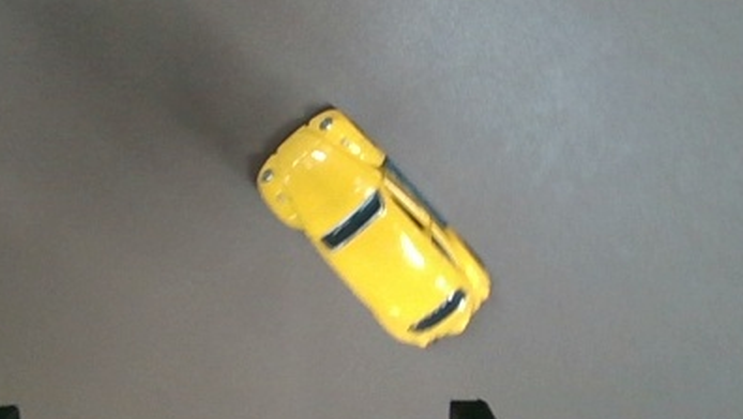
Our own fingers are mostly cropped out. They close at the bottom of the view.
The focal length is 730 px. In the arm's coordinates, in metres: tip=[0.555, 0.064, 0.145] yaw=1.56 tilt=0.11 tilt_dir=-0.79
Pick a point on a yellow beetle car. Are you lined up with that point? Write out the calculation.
Yellow beetle car: at (329, 183)
Going straight down, the gripper lands at: (283, 221)
Error right in the image ≈ 0.019 m
Error up in the image ≈ 0.023 m
Image right, in the arm's axes = (cos(yaw), sin(yaw)) = (cos(1.56), sin(1.56)) = (0.011, 1.000)
Image up, in the arm's axes = (-sin(yaw), cos(yaw)) = (-1.000, 0.011)
Move = error right × image right + error up × image up = 0.019 × (0.011, 1.000) + 0.023 × (-1.000, 0.011) = (-0.023, 0.019) m
Target = tip + move = (0.555, 0.064) + (-0.023, 0.019) = (0.532, 0.083) m
Length of the move = √((-0.023)² + 0.019²) = 0.030 m
Lined up (within 0.02 m)? 0.030 ≥ 0.02, so no
